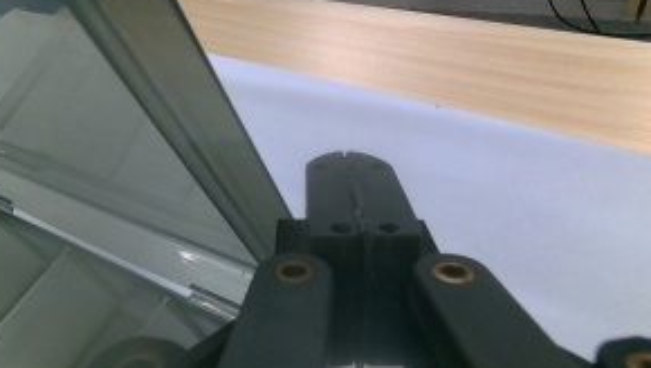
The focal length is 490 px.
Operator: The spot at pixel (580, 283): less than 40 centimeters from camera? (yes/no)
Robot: Yes
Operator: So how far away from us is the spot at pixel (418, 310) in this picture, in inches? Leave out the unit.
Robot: 2.7
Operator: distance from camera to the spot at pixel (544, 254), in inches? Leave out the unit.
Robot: 7.0
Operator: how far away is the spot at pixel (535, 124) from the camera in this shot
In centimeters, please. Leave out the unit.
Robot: 24.7
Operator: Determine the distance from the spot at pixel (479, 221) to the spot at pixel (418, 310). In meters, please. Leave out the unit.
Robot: 0.132
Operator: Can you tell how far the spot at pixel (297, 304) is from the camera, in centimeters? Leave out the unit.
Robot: 6.4
